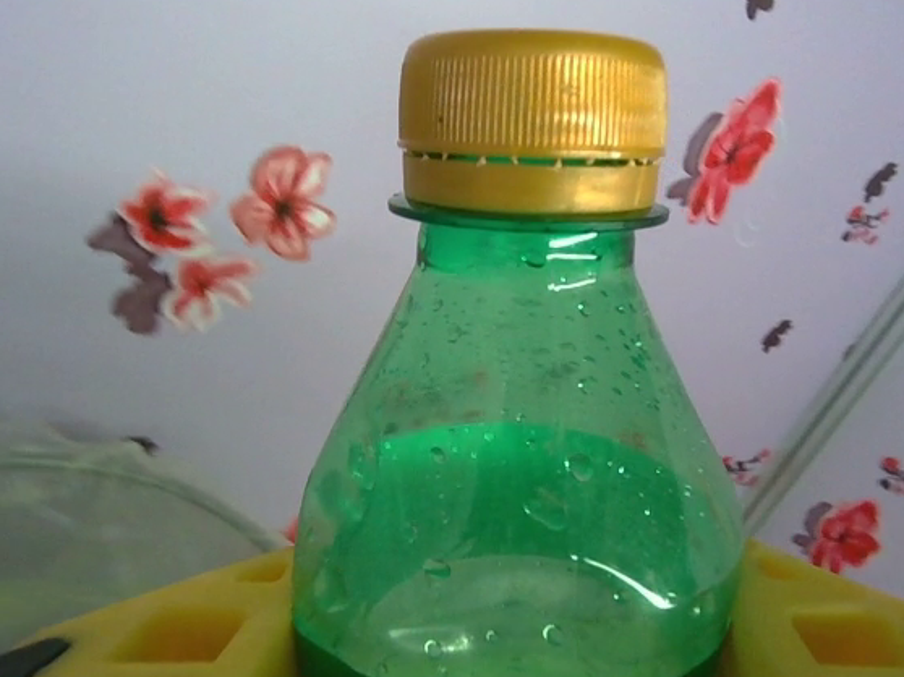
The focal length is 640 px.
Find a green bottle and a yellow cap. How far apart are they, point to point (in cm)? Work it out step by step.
Green bottle: pixel (522, 533), depth ≈ 6.5 cm
Yellow cap: pixel (519, 120), depth ≈ 6.6 cm
Offset across the image ≈ 4.2 cm
Depth offset = 6.6 - 6.5 = 0.1 cm
Straight-line distance = √(offset across the image² + depth offset²) = √(4.2² + 0.1²) = 4.2 cm
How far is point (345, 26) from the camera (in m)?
0.34
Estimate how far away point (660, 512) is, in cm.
6.9
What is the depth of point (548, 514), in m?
0.07
